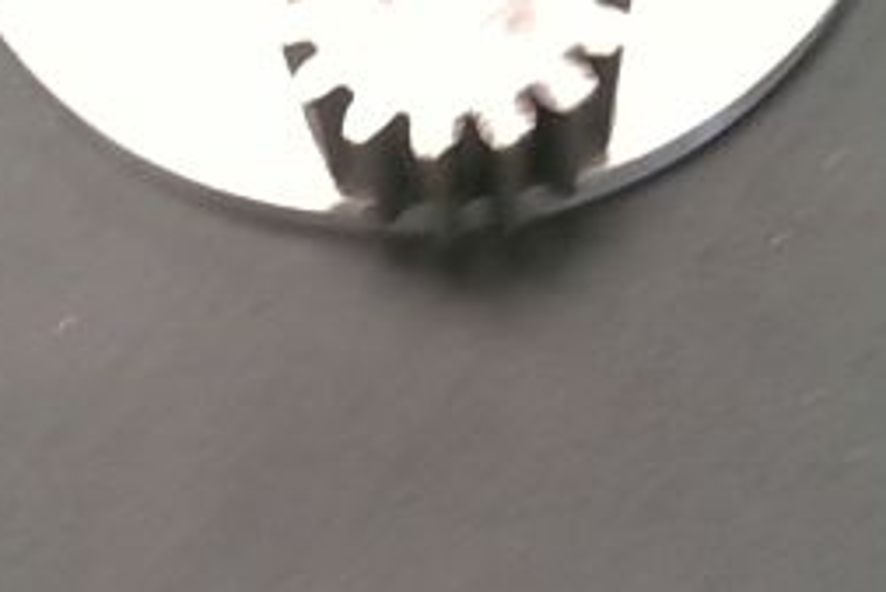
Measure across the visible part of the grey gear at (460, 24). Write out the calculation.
True size ~ 3.7 cm
Edges: (292, 24), (625, 24)
Size in pixels = 625 - 292 = 333 px
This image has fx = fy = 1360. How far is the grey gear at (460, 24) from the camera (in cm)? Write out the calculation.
Distance from the camera = focal length * true size / size in pixels = 1360 * 3.7 / 333 = 15.1 cm
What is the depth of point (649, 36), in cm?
17.9
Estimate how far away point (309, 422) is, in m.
0.177
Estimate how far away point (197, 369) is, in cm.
18.0
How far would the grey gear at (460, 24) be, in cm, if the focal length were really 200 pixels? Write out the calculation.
Distance from the camera = focal length * true size / size in pixels = 200 * 3.7 / 333 = 2.2 cm
